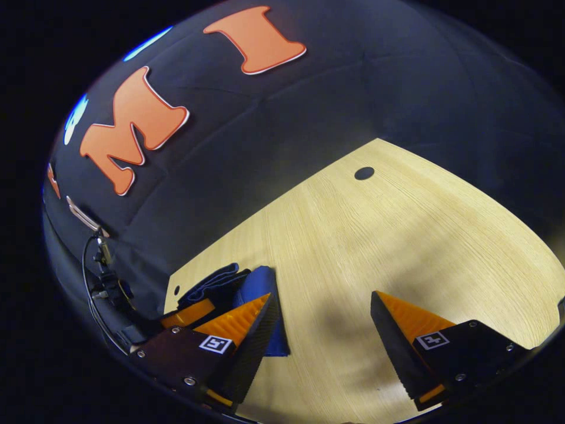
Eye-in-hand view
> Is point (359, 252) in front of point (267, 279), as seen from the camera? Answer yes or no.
Yes
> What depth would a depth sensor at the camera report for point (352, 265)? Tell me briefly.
28.3 cm from the camera.
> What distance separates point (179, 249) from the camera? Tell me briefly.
Its depth is about 68.0 cm.
